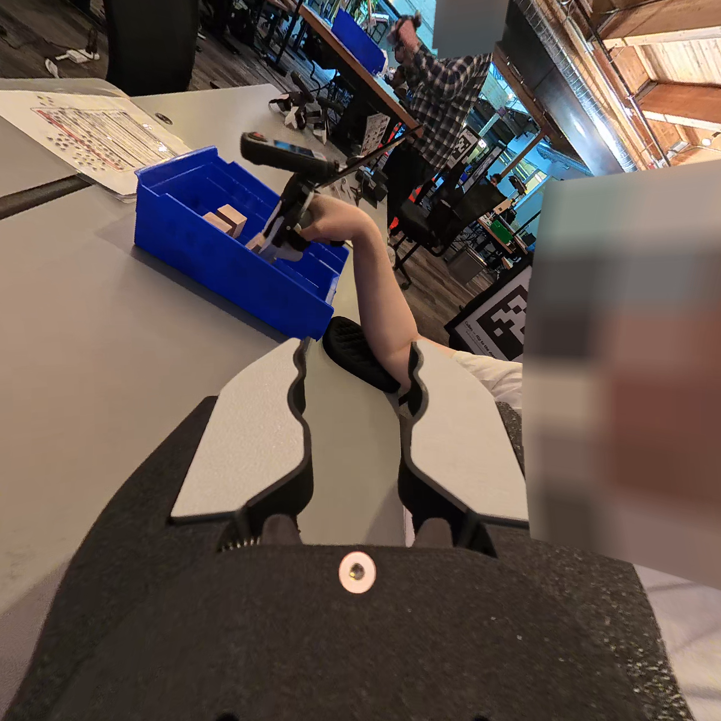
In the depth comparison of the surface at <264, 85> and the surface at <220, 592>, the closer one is the surface at <220, 592>.
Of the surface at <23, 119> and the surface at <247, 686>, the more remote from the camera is the surface at <23, 119>.
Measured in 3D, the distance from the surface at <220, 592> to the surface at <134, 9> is 1359 mm.
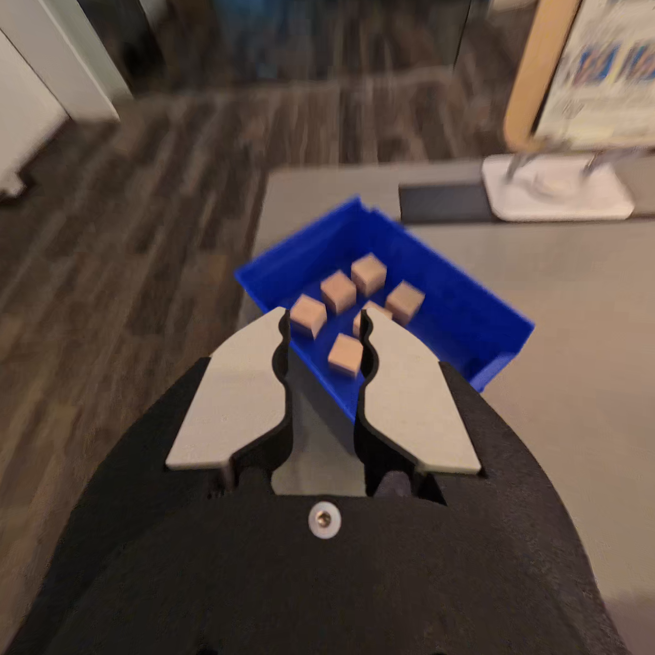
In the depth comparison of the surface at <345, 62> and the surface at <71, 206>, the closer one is the surface at <71, 206>.
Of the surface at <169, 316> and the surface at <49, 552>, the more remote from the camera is the surface at <169, 316>.
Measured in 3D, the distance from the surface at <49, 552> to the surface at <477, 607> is 1487 mm.
